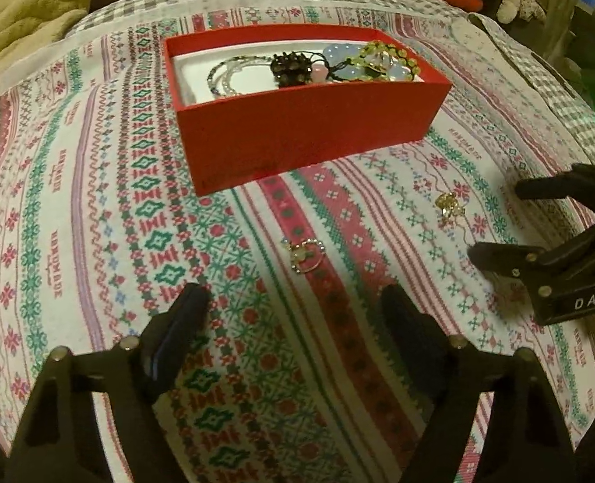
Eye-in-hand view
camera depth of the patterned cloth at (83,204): 12 cm
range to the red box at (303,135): 13 cm
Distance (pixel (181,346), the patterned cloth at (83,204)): 11 cm
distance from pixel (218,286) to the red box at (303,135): 9 cm
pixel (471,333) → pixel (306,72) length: 17 cm
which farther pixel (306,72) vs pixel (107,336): pixel (306,72)
